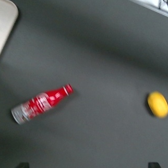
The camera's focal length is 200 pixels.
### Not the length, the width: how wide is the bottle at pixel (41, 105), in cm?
My estimate is 5.4 centimetres.

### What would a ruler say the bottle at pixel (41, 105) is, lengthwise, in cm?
I make the bottle at pixel (41, 105) about 19.4 centimetres.

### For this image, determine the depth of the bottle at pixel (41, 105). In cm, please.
Looks like 59.2 centimetres.

